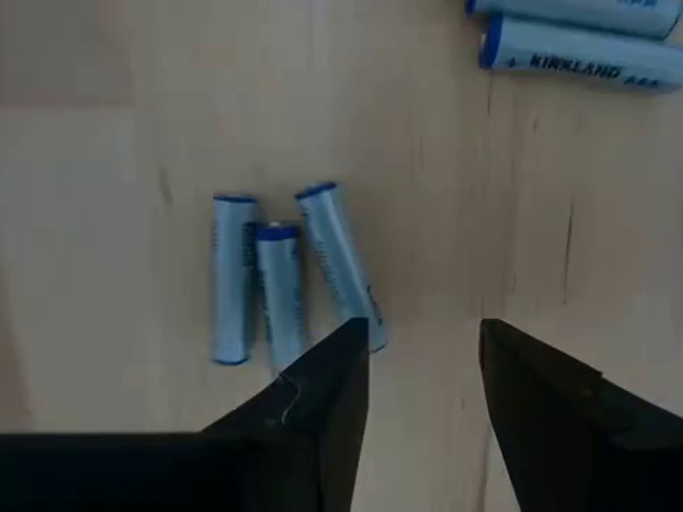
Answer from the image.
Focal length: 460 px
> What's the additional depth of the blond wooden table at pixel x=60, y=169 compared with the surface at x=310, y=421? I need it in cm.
6.0 cm
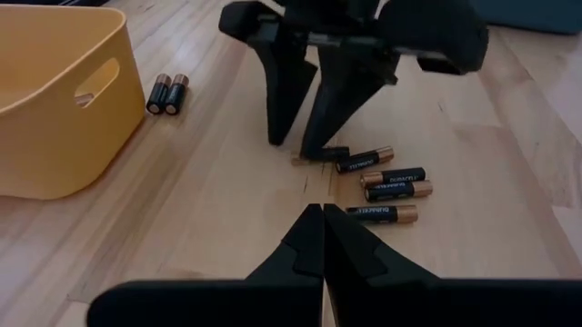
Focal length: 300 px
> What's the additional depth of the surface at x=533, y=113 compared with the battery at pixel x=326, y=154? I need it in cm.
3.8 cm
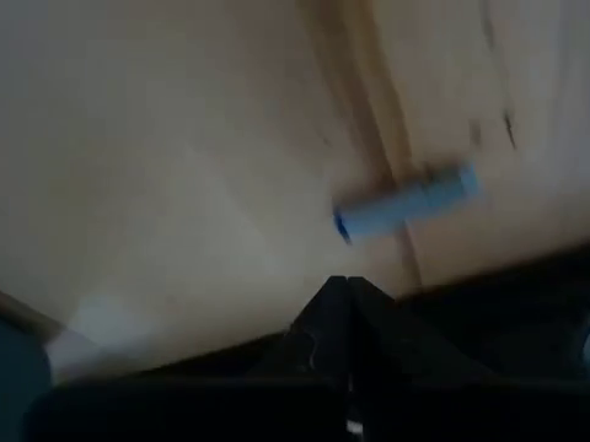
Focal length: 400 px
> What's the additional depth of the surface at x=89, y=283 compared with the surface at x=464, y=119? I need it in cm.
3.6 cm
